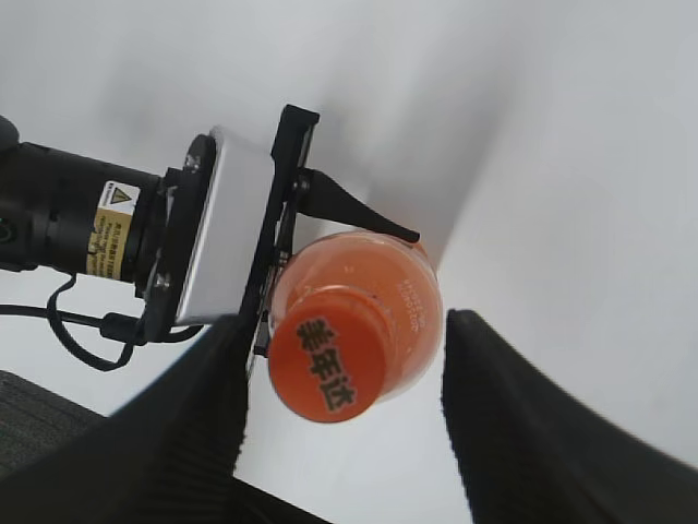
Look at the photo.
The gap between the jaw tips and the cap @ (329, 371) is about 0.7 cm.
